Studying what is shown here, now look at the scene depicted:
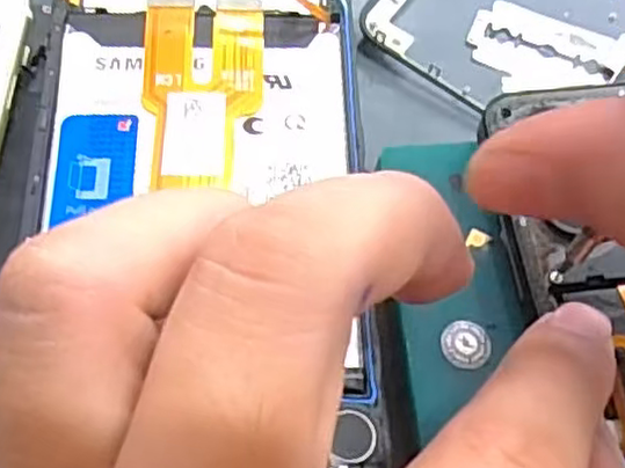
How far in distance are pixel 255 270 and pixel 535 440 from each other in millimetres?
50

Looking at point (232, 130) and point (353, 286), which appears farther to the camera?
point (232, 130)

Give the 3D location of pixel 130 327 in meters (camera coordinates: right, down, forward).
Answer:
(-0.023, 0.012, 0.097)

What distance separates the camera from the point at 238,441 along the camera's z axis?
0.09 meters

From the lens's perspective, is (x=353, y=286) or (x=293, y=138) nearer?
(x=353, y=286)

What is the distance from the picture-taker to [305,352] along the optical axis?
0.298 feet

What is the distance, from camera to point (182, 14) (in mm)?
187

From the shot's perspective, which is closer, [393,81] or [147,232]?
[147,232]

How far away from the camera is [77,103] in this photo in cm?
17.3

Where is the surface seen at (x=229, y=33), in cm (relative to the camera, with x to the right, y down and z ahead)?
(-2.0, -4.8, 18.6)

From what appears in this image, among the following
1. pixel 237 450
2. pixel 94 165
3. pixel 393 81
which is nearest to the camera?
pixel 237 450

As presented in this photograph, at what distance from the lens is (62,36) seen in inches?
7.18

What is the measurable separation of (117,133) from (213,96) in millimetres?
24

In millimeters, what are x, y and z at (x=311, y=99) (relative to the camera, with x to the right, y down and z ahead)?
(0, -31, 180)

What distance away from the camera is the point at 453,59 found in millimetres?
216

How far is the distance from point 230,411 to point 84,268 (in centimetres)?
2.6

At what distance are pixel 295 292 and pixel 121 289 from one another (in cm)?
2.3

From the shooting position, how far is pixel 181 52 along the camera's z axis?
0.597 feet

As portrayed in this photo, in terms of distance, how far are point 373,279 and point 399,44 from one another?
124 millimetres

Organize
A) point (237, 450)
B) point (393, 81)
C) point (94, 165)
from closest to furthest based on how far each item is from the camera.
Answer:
point (237, 450) < point (94, 165) < point (393, 81)

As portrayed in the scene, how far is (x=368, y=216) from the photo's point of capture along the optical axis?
10.3 cm

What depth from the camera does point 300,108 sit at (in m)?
0.18

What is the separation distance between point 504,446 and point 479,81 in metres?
0.13
